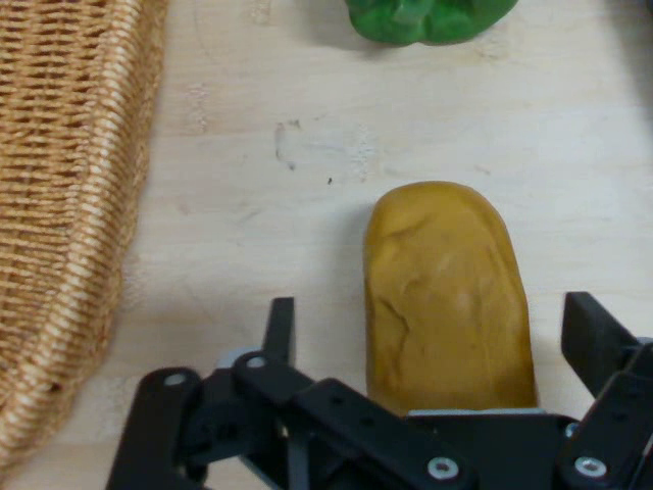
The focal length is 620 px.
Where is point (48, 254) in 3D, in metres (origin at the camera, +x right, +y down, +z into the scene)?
(-0.104, 0.004, 0.233)

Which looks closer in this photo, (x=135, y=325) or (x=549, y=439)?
(x=549, y=439)

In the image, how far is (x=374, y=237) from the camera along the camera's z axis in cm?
19.4

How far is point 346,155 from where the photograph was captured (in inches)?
9.71

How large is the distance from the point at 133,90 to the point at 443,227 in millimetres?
132

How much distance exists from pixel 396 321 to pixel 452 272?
0.022 meters

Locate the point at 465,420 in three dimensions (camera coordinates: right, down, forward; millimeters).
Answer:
(26, 34, 118)

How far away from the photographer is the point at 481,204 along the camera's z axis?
19.1 cm

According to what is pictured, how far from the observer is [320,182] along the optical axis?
0.245m

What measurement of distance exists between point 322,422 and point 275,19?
205 mm

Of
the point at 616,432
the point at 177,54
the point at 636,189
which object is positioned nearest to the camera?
the point at 616,432

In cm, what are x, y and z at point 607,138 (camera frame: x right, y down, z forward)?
(10.6, -4.0, 23.5)

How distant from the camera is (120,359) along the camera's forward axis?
0.235 meters

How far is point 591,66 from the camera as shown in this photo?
24.4 centimetres

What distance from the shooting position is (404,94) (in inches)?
9.87

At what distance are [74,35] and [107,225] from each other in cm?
9.1

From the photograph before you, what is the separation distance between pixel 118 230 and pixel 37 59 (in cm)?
8.6

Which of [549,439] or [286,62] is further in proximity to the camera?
[286,62]

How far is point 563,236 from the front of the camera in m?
0.227

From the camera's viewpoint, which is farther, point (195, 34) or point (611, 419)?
point (195, 34)

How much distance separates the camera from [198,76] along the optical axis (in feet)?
0.871

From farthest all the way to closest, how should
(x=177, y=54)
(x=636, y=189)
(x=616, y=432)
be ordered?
(x=177, y=54) > (x=636, y=189) > (x=616, y=432)

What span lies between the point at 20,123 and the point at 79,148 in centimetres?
3.0
